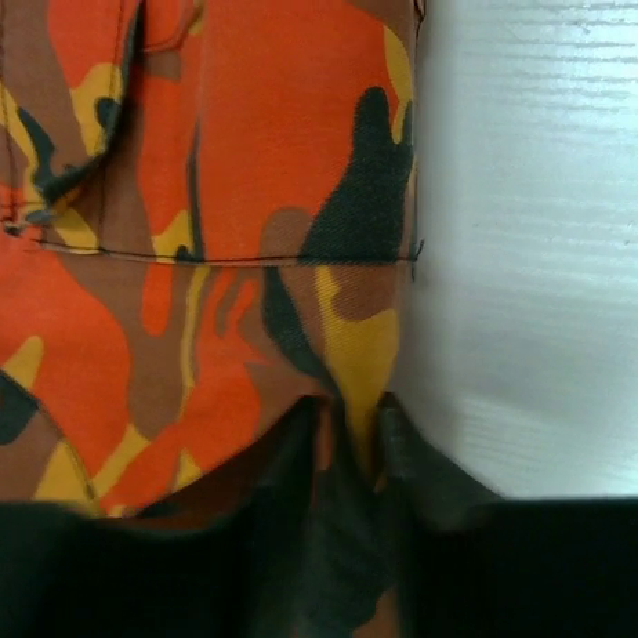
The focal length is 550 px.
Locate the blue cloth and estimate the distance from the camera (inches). I can't see the blue cloth here.
